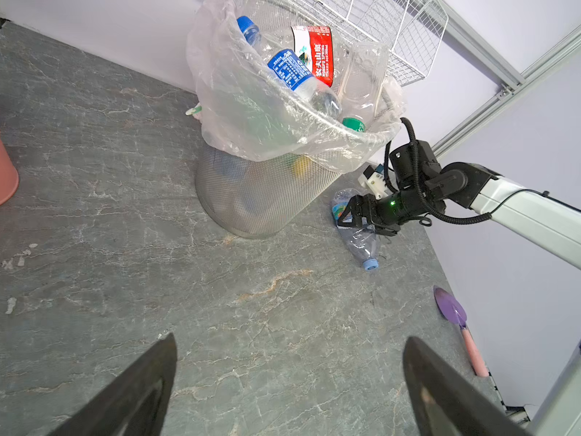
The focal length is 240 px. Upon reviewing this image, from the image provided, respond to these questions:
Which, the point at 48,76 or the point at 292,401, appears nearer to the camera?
the point at 292,401

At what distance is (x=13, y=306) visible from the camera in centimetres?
26.5

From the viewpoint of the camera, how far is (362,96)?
40.0cm

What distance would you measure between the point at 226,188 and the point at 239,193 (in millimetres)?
23

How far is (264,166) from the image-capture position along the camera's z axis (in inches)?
12.82

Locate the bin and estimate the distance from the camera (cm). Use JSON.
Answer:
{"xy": [263, 196], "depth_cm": 37.0}

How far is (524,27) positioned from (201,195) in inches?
32.76

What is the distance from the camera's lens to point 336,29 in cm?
39.6

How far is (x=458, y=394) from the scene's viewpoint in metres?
0.069

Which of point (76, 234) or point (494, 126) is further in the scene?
point (494, 126)

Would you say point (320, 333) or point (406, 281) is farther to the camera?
point (406, 281)

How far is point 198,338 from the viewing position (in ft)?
1.128

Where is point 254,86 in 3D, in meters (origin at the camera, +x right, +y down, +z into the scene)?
(-0.035, -0.118, 0.233)

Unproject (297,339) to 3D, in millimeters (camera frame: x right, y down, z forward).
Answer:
(12, 193, 420)

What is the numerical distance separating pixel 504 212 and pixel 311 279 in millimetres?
319

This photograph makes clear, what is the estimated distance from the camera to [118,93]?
47.5 cm

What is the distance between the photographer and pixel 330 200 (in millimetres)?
652

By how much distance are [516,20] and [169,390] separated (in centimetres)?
90.3
